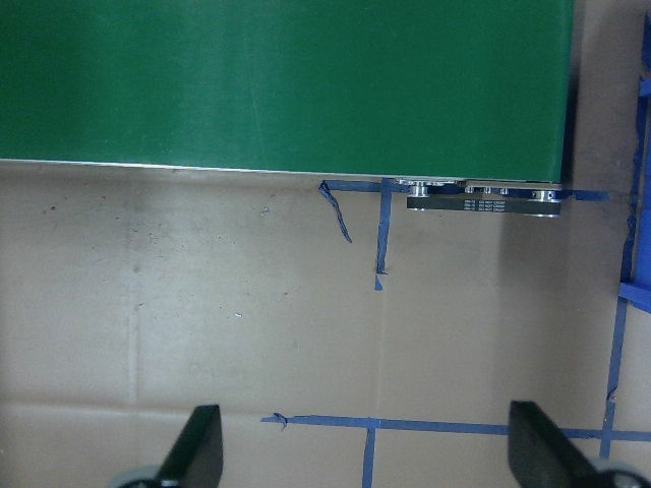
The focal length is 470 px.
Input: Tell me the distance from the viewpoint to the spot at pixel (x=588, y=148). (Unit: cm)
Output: Maybe 45.0 centimeters.
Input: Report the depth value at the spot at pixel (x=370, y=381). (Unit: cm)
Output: About 48.0 centimeters.
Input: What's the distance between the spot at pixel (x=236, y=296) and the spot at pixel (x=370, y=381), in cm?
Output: About 16.1 centimeters.
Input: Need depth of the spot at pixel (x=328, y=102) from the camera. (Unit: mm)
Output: It's roughly 386 millimeters from the lens.
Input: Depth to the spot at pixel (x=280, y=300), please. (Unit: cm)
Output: Somewhere near 47.4 centimeters.
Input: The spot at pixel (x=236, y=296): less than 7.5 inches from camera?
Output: No.
